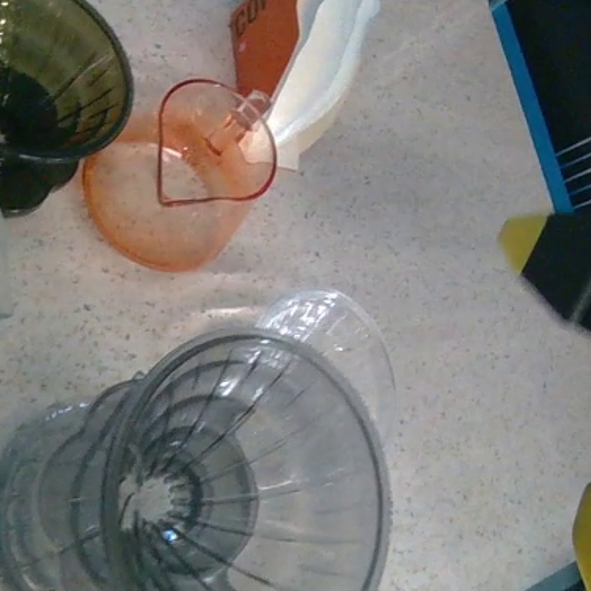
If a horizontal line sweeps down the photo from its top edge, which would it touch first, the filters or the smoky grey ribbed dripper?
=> the filters
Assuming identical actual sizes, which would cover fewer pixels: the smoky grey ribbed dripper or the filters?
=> the filters
